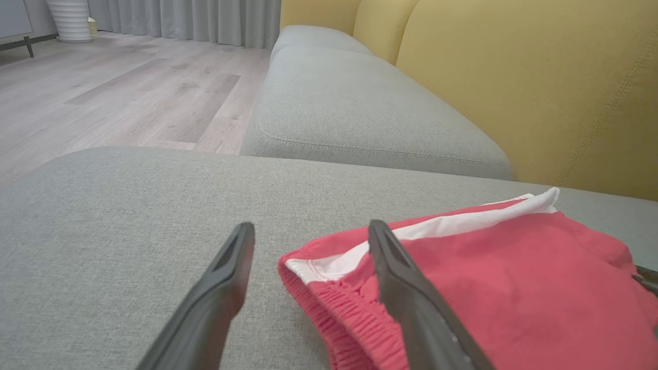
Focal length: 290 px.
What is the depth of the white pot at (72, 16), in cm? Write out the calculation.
True size ≈ 28.3 cm
Edge pixels: (54, 19), (88, 15)
Size in pixels = √((88 - 54)² + (19 - 15)²) = 34 px
Distance from the camera = focal length · true size / size in pixels = 290 · 28.3 / 34 = 241.4 cm
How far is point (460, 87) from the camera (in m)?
0.86
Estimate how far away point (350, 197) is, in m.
0.31
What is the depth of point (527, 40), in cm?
63.1
